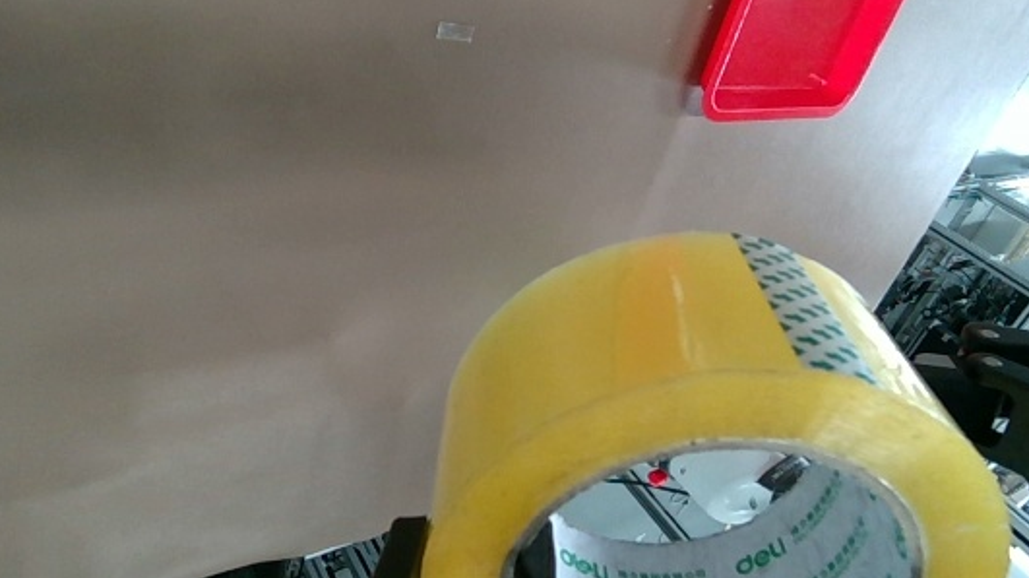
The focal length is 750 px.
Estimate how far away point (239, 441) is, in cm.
71.2
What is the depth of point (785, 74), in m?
0.867
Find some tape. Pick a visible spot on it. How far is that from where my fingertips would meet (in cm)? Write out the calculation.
Where the fingertips would meet: at (472, 560), depth: about 16.4 cm
Tape: at (665, 346), depth: about 13.1 cm
Forward = object depth - fingertip depth = 13.1 - 16.4 = -3.3 cm
Right of the fingertips: about 3.6 cm
Down from the fingertips: about -5.0 cm
Total distance = sqrt(forward^2 + right^2 + down^2) = sqrt((-3.3)^2 + 3.6^2 + (-5.0)^2) = 7.0 cm
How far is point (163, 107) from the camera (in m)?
0.489
